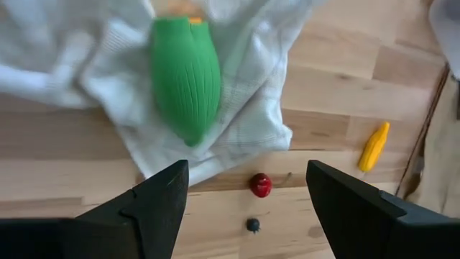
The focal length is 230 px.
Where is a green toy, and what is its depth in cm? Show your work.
Location: (185, 70)
Endpoints: (183, 17), (188, 145)
Apparent size = √((188 - 183)² + (145 - 17)²) = 128 px
Actual size ≈ 8.7 cm
Depth = focal length × actual size / apparent size = 230 × 8.7 / 128 = 15.6 cm
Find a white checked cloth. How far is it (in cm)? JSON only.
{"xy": [74, 42], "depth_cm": 13.7}
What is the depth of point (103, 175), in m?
0.196
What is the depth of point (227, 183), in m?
0.237
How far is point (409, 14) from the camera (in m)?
0.265
